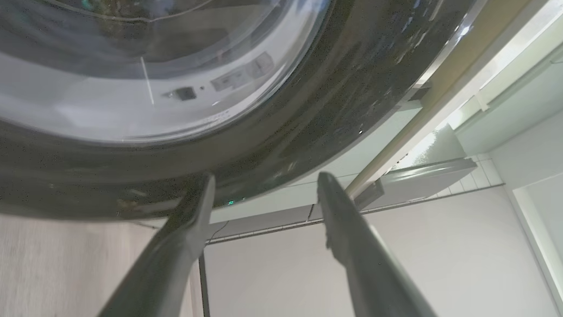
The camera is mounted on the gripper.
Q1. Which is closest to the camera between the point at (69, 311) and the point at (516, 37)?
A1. the point at (516, 37)

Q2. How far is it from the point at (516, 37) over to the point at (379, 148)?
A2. about 34.7 centimetres

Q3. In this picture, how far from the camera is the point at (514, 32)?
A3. about 30.9 centimetres

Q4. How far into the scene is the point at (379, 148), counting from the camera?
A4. about 63.3 centimetres

